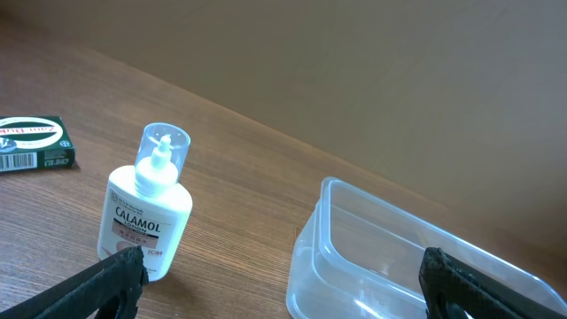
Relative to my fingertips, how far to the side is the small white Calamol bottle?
Left 91 mm.
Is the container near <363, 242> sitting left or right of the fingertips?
Right.
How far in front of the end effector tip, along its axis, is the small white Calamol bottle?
90 mm.
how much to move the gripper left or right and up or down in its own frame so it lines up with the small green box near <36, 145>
Left 240 mm / down 37 mm.
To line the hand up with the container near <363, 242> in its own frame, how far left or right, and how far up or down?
Right 101 mm / down 184 mm.
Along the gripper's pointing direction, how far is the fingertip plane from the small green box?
183 mm.
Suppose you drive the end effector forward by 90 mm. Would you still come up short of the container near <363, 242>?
Yes.
